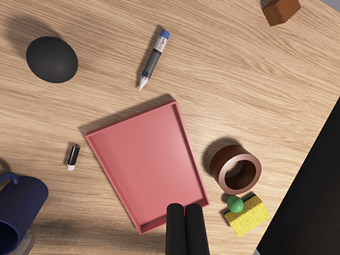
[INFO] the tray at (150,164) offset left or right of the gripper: 5cm to the left
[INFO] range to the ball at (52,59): 25cm
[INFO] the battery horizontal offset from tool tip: 19cm to the left
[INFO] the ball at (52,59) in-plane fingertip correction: 17cm to the left, 6cm up
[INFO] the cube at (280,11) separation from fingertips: 38cm
